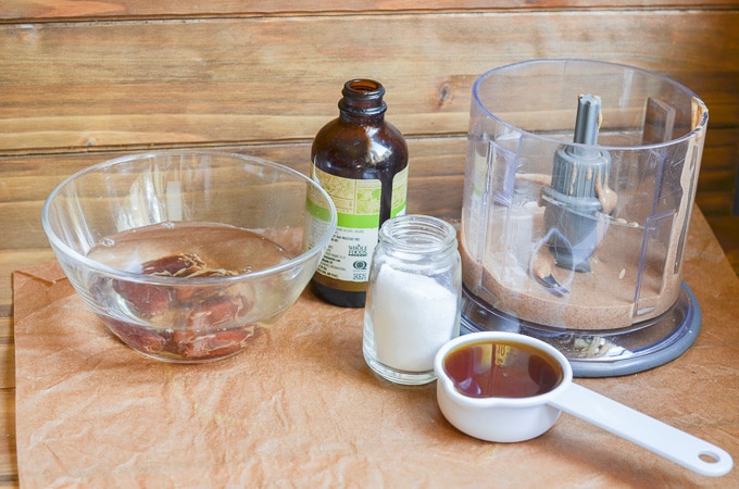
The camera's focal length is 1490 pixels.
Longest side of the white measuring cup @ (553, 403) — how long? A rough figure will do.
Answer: 14cm
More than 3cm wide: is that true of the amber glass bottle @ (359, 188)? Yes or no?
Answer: Yes
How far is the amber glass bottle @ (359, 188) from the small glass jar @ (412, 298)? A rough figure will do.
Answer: 7cm
